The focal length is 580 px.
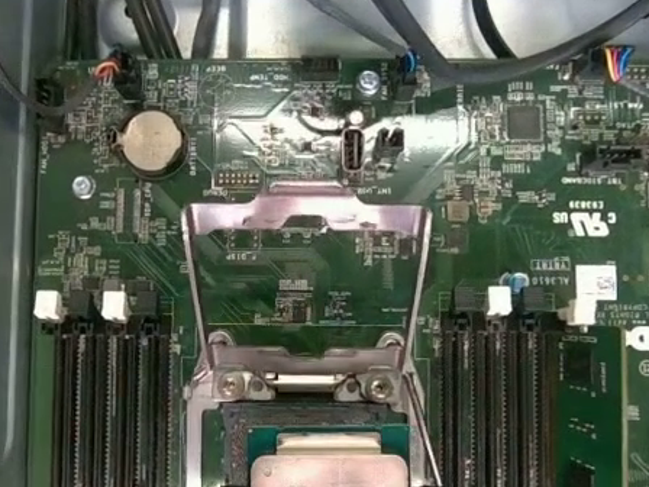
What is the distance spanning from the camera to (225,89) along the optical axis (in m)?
0.195

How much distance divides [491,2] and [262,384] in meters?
0.158

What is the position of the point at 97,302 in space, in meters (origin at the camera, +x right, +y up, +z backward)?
(-0.073, -0.019, -0.181)

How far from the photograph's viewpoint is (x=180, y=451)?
0.177 m

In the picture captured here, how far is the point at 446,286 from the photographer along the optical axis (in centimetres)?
18.8

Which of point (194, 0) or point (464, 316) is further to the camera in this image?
point (194, 0)

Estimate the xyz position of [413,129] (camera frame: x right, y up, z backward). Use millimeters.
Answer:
(29, 37, -195)

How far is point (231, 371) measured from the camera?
6.97 inches

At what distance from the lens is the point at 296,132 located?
19.4 centimetres

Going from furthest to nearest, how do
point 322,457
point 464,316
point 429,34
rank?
1. point 429,34
2. point 464,316
3. point 322,457

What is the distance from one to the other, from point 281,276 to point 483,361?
0.070 m

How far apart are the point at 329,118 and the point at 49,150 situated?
9.4 centimetres

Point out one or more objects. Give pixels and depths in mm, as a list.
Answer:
- cpu cover [203,281]: 186 mm

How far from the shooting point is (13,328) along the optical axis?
0.175m

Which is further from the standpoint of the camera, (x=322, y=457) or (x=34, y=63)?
(x=34, y=63)

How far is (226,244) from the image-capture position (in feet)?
0.617

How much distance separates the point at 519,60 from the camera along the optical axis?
191mm

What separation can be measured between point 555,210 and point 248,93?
108mm
